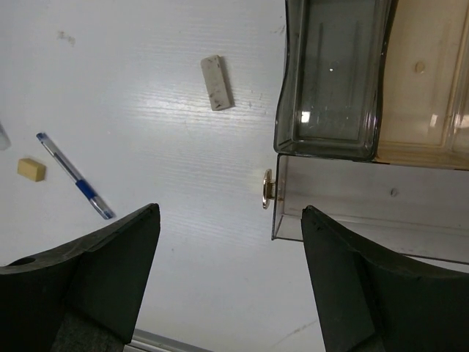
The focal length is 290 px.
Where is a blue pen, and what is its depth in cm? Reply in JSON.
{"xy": [95, 199], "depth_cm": 37.6}
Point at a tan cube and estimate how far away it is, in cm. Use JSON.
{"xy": [33, 170], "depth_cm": 38.5}
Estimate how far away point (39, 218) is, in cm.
41.4
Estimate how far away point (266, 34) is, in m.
0.29
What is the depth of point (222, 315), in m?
0.37
